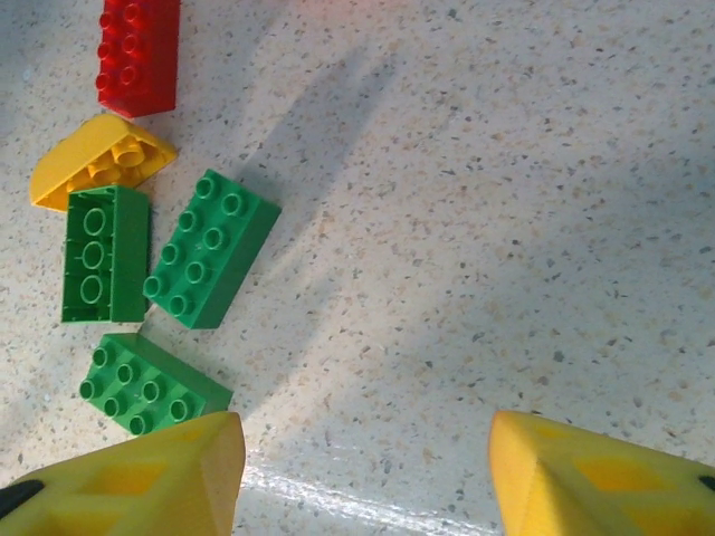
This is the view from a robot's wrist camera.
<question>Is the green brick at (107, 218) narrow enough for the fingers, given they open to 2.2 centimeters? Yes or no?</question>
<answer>no</answer>
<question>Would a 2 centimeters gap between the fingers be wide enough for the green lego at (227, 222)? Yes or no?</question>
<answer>no</answer>
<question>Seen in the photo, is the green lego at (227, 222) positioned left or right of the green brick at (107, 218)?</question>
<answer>right</answer>
